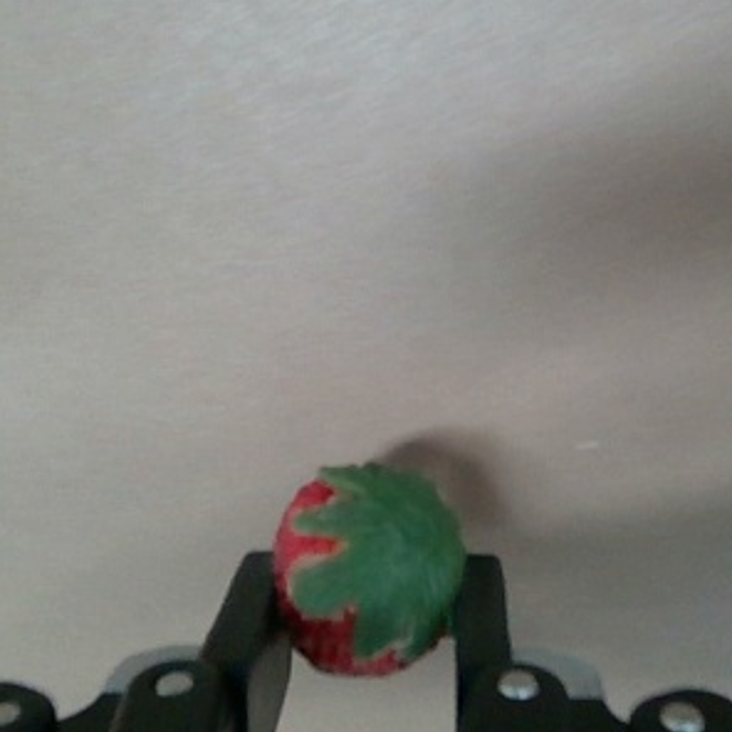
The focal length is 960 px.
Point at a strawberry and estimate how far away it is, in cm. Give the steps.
Location: (369, 555)
Opposite edges: (369, 463), (369, 673)
Apparent size = 673 − 463 = 210 px
True size ≈ 2.9 cm
Depth = focal length × true size / apparent size = 960 × 2.9 / 210 = 13.3 cm
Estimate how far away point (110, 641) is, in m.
0.199
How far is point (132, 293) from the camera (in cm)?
18.2
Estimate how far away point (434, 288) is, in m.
0.168
